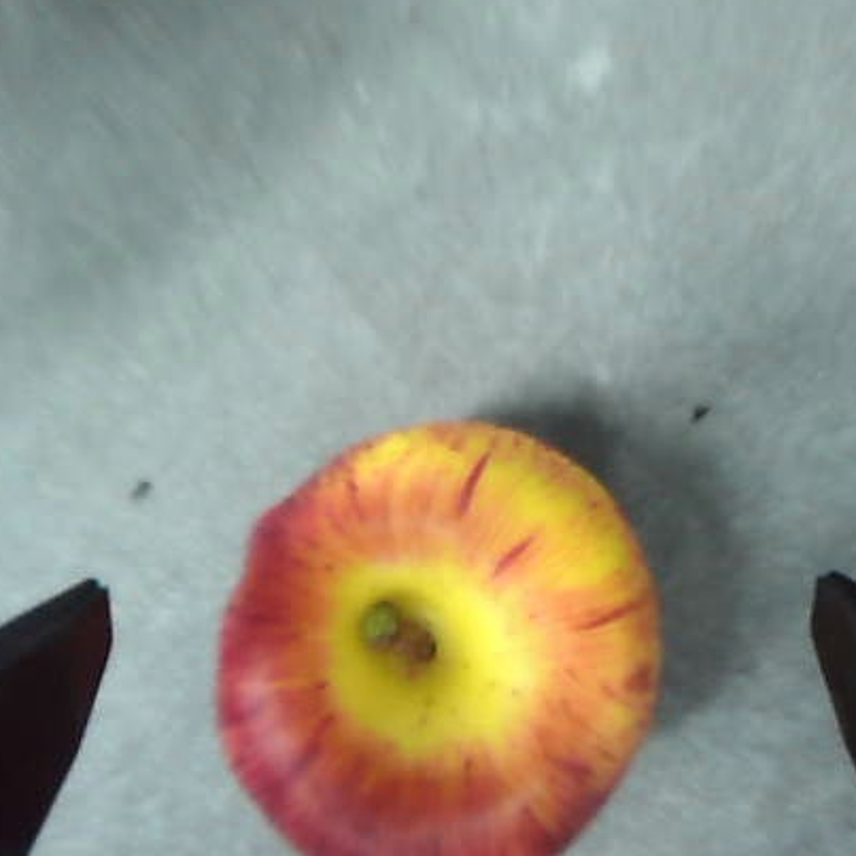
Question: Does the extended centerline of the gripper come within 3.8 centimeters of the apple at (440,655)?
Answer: Yes.

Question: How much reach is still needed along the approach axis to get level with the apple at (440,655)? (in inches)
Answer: 0.4 inches.

